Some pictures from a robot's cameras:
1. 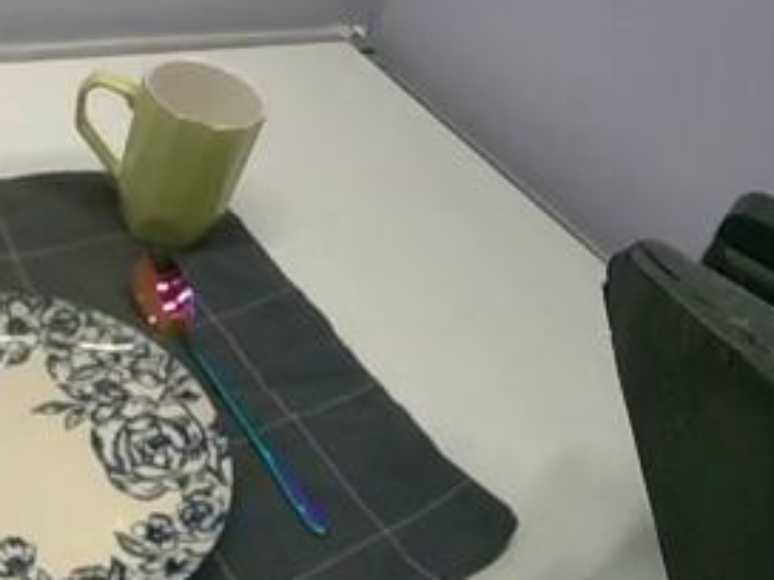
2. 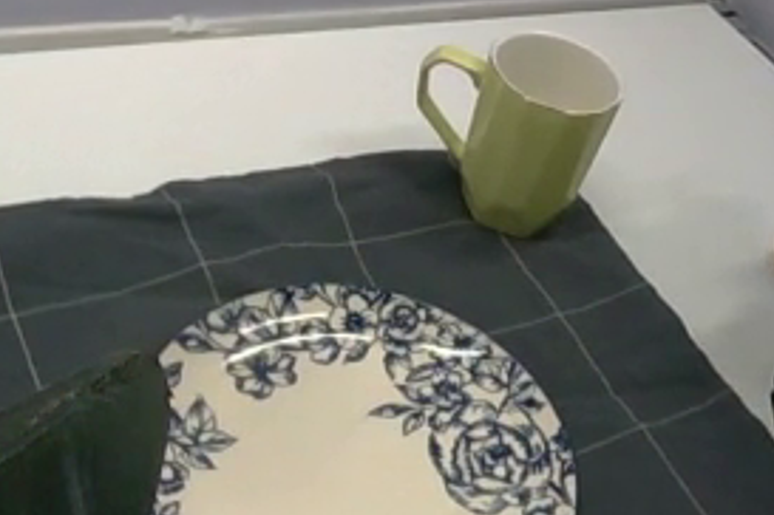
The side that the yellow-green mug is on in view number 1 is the left.
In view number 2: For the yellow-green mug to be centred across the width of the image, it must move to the left.
